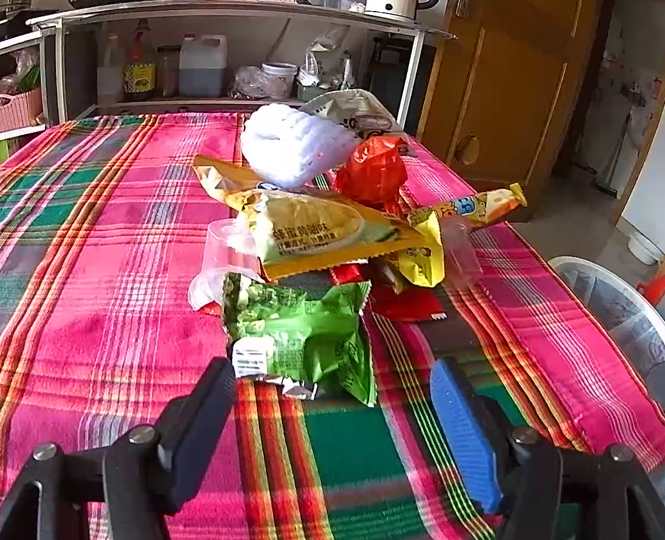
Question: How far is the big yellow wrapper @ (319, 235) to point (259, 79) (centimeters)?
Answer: Around 112.1 cm, point to point.

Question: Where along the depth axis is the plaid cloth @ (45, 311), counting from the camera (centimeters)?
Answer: It's 16.2 cm away.

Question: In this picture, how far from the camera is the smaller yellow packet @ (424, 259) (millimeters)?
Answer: Roughly 217 mm from the viewpoint.

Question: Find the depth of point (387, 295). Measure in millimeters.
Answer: Maybe 215 mm.

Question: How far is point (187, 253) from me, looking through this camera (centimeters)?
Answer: I'd estimate 22.8 cm.

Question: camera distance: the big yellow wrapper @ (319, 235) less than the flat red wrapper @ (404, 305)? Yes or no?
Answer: yes

